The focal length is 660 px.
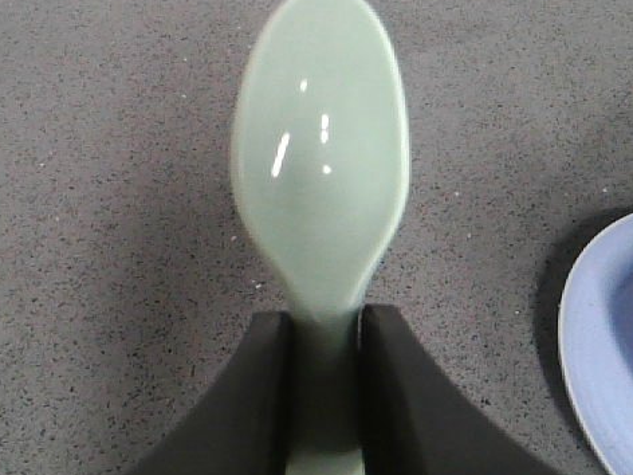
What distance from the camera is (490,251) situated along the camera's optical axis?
45.5 centimetres

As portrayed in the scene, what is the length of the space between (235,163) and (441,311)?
12.88 inches

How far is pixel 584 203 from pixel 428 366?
0.42 metres

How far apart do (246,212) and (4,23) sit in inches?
19.04

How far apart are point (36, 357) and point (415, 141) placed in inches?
11.48

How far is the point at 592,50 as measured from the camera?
0.55 metres

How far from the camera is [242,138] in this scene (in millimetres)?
123

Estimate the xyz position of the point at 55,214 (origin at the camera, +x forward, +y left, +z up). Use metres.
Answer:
(0.445, 0.172, 0.016)

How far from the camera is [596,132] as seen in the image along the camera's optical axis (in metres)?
0.51

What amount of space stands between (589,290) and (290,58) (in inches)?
14.03

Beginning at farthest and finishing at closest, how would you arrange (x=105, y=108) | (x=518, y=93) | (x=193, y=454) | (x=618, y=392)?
1. (x=518, y=93)
2. (x=105, y=108)
3. (x=618, y=392)
4. (x=193, y=454)

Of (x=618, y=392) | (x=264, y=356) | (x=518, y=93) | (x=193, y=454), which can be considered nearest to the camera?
(x=193, y=454)

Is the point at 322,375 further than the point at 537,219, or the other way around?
the point at 537,219

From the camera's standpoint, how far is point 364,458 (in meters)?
0.11

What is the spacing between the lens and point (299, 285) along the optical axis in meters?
0.12

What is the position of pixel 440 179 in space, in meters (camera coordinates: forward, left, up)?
(0.480, -0.090, 0.042)

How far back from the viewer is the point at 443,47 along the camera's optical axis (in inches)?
21.19

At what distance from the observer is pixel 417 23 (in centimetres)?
54.9

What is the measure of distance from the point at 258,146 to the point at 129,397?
0.31m

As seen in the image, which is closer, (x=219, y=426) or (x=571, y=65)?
(x=219, y=426)

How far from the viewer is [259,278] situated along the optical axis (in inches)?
17.16

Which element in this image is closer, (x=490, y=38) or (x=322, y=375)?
(x=322, y=375)

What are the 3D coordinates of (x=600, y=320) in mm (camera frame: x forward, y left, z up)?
(423, -178, -51)
